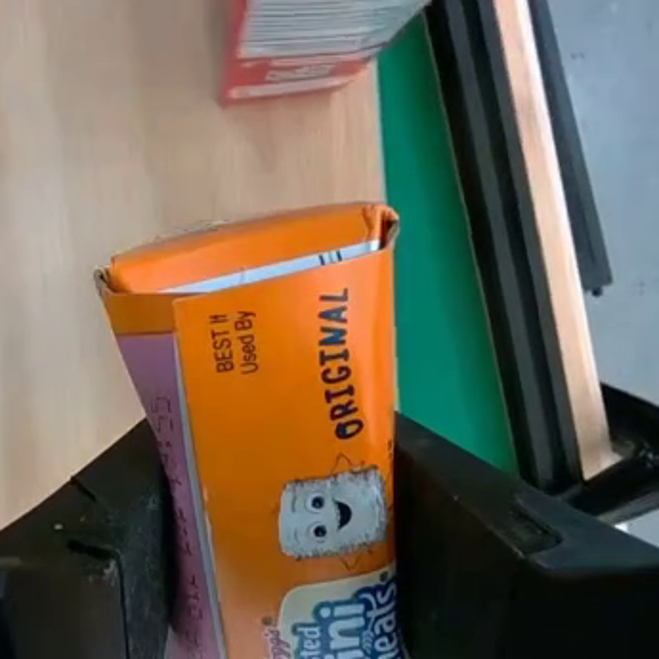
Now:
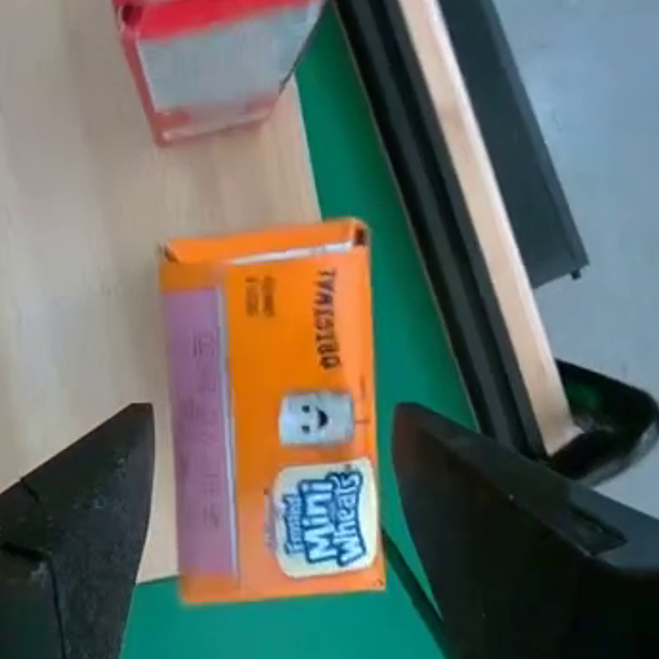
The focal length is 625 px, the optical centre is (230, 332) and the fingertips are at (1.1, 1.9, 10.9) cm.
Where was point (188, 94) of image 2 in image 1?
[274, 45]
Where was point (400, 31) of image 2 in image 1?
[487, 19]
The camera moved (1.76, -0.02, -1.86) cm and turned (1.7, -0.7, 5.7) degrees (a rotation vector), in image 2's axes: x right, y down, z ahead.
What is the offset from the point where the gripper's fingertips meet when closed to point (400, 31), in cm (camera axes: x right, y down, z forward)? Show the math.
In image 1: (487, 19)
Lens distortion: small
Without the rotation = (487, 19) rotated by (-1.7, 0.7, -5.7) degrees = (461, 16)
Shift in x = 461 - 400 = 61 px
Pixels from centre = 461 - 230 = 231 px
Depth = (focal length * move right - pixels from centre * move ahead) / shift = (625 * 1.76 - 231 * (-1.86)) / 61 = (1100 - (-429.66)) / 61 = 1529.66 / 61 = 25.1 cm
Right of the camera = (x - centre x) * depth / focal length = (400 - 230) * 25.1 / 625 = 6.8 cm
Down from the camera = (y - centre y) * depth / focal length = (31 - 332) * 25.1 / 625 = -12.1 cm
Offset = (right, down, depth) - fingertips = (6.8, -12.1, 25.1) - (1.1, 1.9, 10.9) = (5.7, -14.0, 14.2) cm
Between the fingers? no
